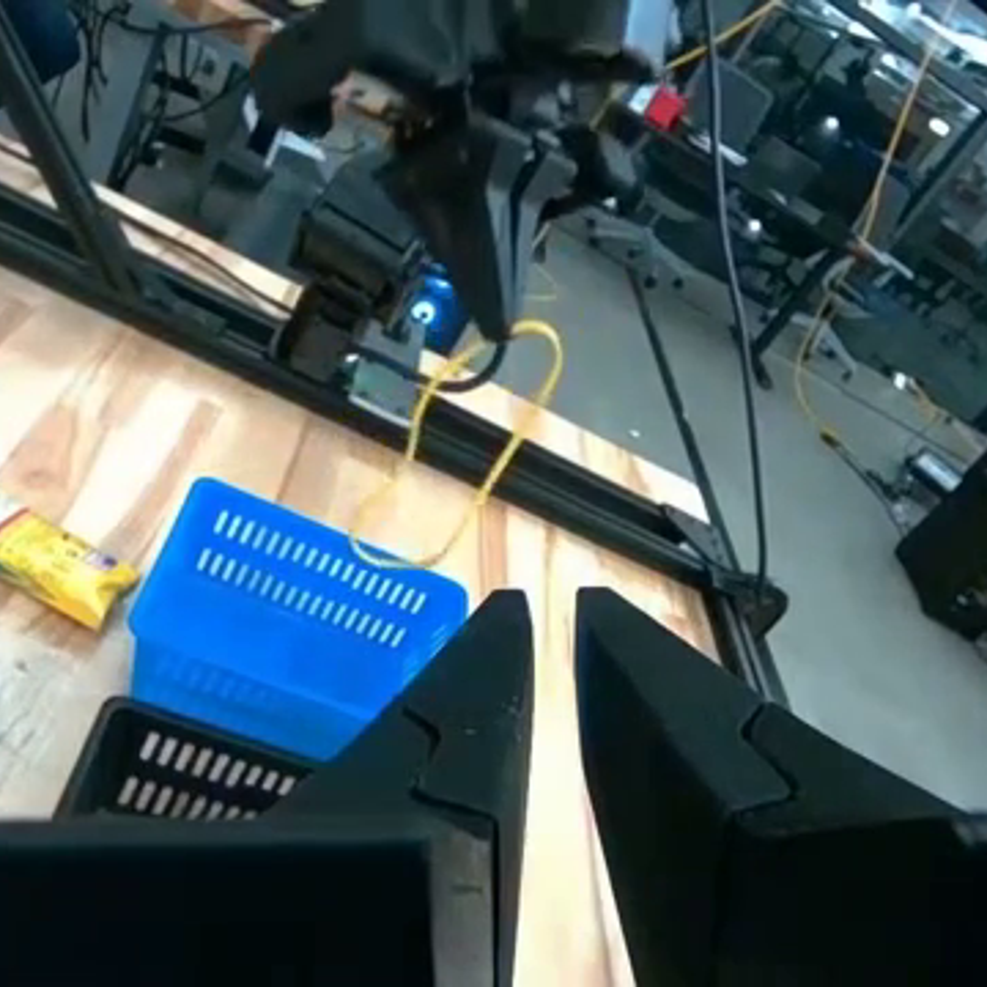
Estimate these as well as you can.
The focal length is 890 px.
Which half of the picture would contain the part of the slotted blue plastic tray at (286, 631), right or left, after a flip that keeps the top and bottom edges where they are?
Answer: right
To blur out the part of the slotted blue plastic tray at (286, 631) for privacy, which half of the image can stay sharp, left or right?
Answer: right
